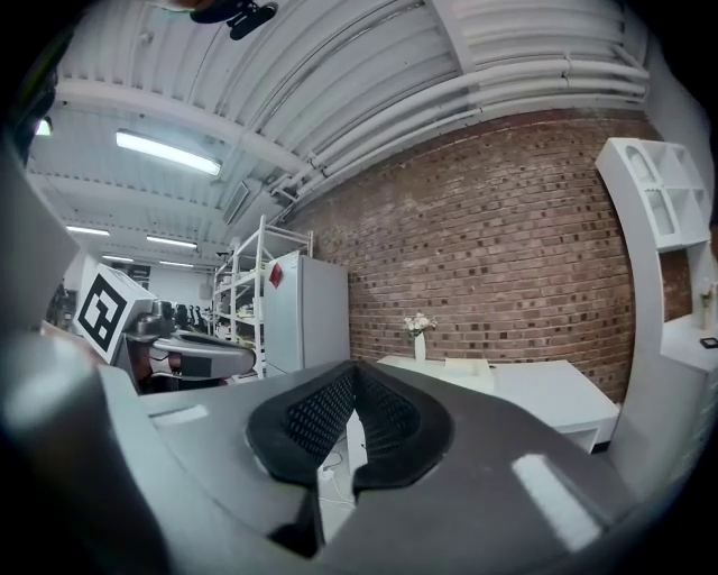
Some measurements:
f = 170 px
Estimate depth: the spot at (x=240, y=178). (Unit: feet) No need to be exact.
6
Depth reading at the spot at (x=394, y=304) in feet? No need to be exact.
4
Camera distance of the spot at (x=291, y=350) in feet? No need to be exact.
3
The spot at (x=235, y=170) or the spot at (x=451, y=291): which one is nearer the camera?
spot at (x=451, y=291)
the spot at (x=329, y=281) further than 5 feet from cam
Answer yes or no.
no
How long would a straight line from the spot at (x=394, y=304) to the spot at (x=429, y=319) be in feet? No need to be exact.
1
